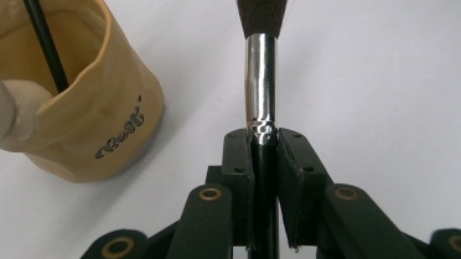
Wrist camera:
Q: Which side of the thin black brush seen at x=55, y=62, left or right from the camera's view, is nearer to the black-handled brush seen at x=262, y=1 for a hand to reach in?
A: Right.
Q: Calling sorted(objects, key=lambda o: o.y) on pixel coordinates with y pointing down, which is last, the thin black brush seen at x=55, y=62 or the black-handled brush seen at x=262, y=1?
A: The thin black brush.
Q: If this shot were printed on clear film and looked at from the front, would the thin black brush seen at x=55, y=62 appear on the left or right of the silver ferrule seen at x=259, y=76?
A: Left.
